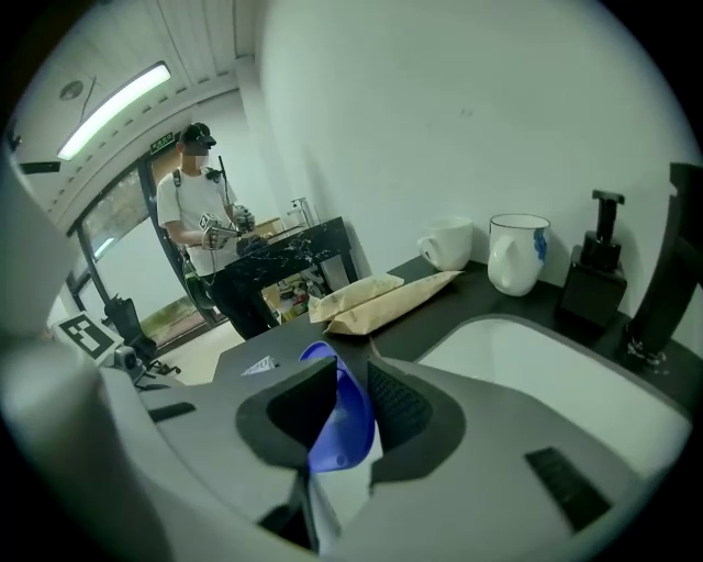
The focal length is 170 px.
Q1. Which of the two, the point at (338, 200) or the point at (432, 330), is further from the camera?
A1. The point at (338, 200).

Q2. I need to know if the point at (365, 300) is closer than 340 mm to the camera. Answer yes or no.
A2. Yes.

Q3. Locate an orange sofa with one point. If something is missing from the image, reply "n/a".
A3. n/a

Q4. black table visible? Answer yes or no.
A4. Yes.

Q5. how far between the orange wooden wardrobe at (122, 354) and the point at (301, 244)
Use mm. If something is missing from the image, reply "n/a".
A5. n/a

